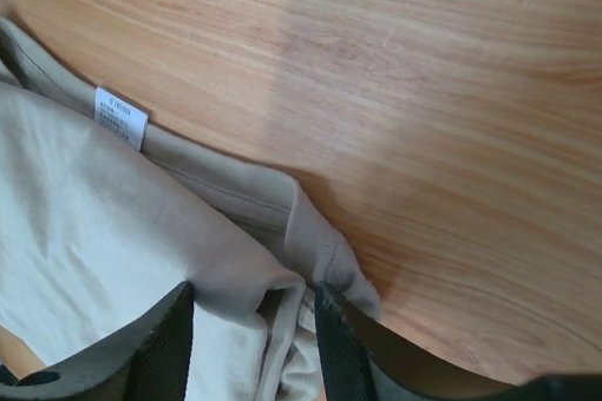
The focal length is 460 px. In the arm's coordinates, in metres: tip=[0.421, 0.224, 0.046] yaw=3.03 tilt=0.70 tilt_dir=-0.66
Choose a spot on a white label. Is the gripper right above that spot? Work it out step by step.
White label: pixel (117, 116)
Spot straight below the gripper: (254, 293)
Gap right in the image ≈ -0.087 m
Gap up in the image ≈ 0.040 m
Image right, in the arm's axes = (cos(yaw), sin(yaw)) = (cos(3.03), sin(3.03)) = (-0.994, 0.111)
Image up, in the arm's axes = (-sin(yaw), cos(yaw)) = (-0.111, -0.994)
Move = gap right · image right + gap up · image up = -0.087 · (-0.994, 0.111) + 0.040 · (-0.111, -0.994) = (0.082, -0.049) m
Target = tip + move = (0.421, 0.224) + (0.082, -0.049) = (0.503, 0.175) m
Distance to move = √(0.082² + (-0.049)²) = 0.096 m
Lined up (within 0.02 m)? 0.096 ≥ 0.02, so no
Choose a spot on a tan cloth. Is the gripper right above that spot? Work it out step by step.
Tan cloth: pixel (86, 227)
Spot straight below the gripper: (254, 293)
Gap right in the image ≈ -0.084 m
Gap up in the image ≈ 0.000 m
Image right, in the arm's axes = (cos(yaw), sin(yaw)) = (cos(3.03), sin(3.03)) = (-0.994, 0.111)
Image up, in the arm's axes = (-sin(yaw), cos(yaw)) = (-0.111, -0.994)
Move = gap right · image right + gap up · image up = -0.084 · (-0.994, 0.111) + 0.000 · (-0.111, -0.994) = (0.083, -0.009) m
Target = tip + move = (0.421, 0.224) + (0.083, -0.009) = (0.504, 0.215) m
Distance to move = √(0.083² + (-0.009)²) = 0.083 m
Lined up (within 0.02 m)? 0.083 ≥ 0.02, so no
